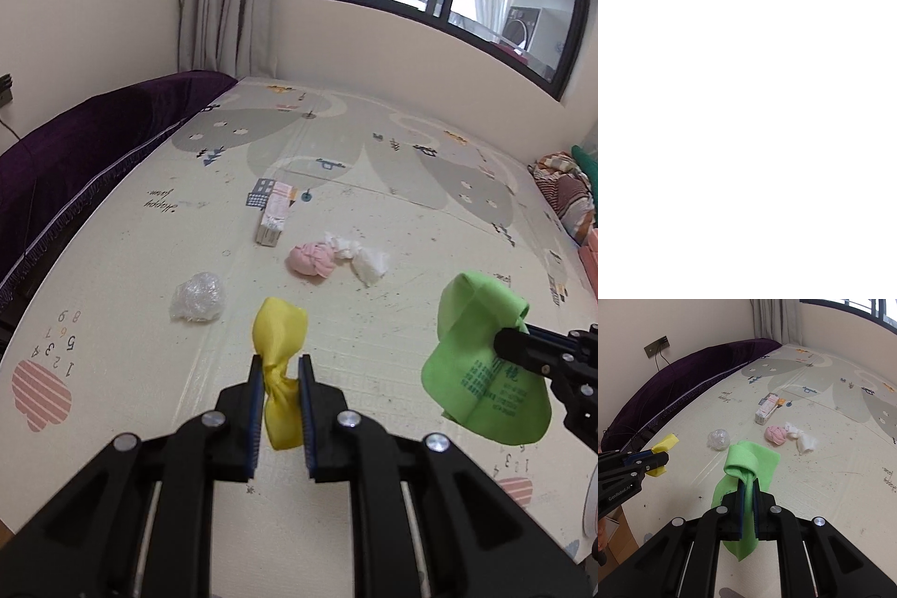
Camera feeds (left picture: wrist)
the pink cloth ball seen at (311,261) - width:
3 inches
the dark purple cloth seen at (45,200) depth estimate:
17 inches
